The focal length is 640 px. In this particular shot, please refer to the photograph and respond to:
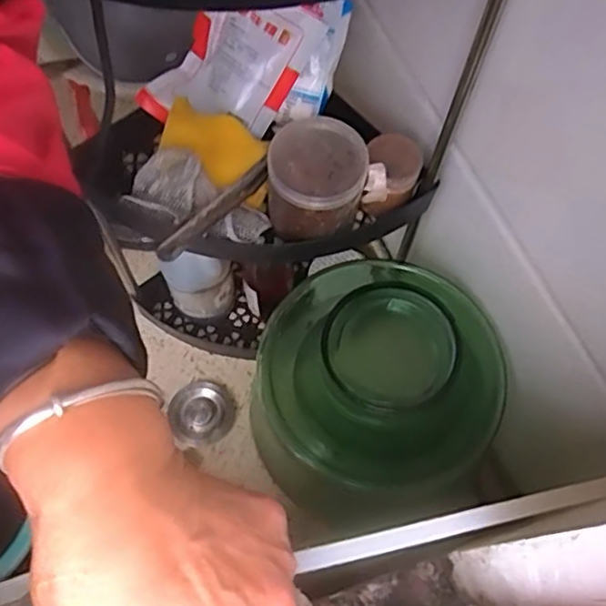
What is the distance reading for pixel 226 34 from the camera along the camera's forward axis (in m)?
0.571

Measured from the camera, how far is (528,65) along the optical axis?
1.411ft

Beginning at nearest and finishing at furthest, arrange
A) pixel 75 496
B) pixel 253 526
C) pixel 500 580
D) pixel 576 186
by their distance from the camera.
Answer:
pixel 75 496 < pixel 253 526 < pixel 500 580 < pixel 576 186

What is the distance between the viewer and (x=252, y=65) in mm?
567

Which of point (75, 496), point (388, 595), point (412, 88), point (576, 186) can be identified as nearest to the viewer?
point (75, 496)

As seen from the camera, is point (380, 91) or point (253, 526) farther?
point (380, 91)

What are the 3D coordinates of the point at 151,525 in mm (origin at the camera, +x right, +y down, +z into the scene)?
(-49, 72, 207)

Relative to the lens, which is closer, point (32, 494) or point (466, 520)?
point (32, 494)

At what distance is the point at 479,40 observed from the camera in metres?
0.432

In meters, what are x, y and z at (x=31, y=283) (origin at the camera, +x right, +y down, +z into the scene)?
(-0.087, -0.006, 0.203)

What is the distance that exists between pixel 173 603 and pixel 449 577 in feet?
0.768

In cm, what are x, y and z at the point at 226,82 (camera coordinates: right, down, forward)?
(-7.1, -20.3, 58.6)

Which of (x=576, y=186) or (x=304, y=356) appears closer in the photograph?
(x=576, y=186)

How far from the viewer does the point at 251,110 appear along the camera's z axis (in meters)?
0.585

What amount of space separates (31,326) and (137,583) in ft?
0.286

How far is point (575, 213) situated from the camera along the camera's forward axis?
454 millimetres

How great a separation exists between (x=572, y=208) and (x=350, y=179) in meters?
0.167

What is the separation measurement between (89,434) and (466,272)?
0.469 metres

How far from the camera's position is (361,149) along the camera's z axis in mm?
530

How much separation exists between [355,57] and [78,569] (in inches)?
23.92

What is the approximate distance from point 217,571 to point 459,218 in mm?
447

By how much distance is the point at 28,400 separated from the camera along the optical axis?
0.209m

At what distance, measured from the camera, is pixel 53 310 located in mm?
197
